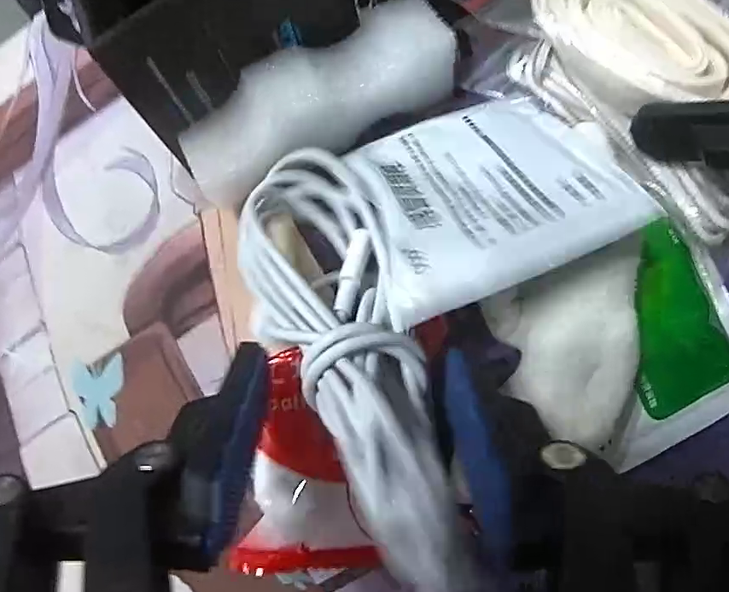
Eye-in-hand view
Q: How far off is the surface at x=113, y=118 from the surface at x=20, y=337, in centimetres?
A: approx. 9.8 centimetres
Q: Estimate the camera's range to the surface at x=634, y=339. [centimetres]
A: approx. 12.4 centimetres
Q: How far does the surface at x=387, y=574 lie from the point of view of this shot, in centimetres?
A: approx. 13.7 centimetres
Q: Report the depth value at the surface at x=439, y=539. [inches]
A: approx. 3.8 inches
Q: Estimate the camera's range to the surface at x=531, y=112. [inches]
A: approx. 6.0 inches
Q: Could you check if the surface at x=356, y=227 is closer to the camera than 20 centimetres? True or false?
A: true
